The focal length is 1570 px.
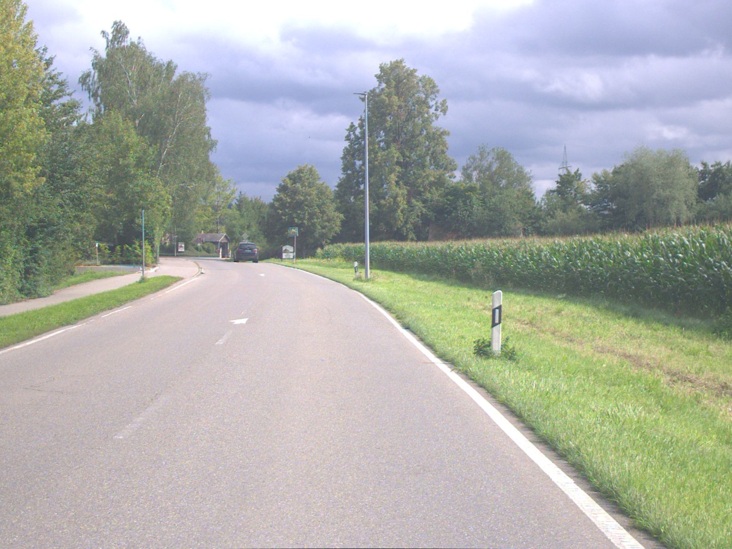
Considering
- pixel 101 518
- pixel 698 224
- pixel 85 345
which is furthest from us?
pixel 698 224

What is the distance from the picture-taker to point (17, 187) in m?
43.1

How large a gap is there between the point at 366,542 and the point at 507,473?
264 centimetres

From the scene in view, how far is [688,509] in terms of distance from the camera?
8.71 metres

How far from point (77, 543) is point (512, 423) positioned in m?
6.24

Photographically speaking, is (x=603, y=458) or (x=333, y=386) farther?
(x=333, y=386)

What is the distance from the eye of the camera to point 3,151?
40614mm

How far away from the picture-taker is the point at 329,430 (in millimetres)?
12915

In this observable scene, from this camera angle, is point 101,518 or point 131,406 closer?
point 101,518

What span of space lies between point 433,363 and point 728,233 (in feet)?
51.1

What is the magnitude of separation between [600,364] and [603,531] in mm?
12659

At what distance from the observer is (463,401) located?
50.9 ft

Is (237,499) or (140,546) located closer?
(140,546)

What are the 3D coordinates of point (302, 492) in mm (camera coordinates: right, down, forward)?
(-390, 1325, 9568)

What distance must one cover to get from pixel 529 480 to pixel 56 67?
40.8 metres

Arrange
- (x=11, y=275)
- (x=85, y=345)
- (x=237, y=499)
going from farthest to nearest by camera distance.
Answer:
(x=11, y=275) → (x=85, y=345) → (x=237, y=499)

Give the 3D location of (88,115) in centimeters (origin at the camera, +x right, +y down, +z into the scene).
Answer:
(-1052, -596, 5920)

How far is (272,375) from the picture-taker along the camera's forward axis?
1850 centimetres

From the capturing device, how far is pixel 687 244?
3741 centimetres

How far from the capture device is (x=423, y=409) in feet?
48.1

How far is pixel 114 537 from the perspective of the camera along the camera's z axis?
26.7 feet

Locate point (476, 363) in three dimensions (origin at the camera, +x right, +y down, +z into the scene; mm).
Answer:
(1385, 1105, 19698)

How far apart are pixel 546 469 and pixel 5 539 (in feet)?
13.6
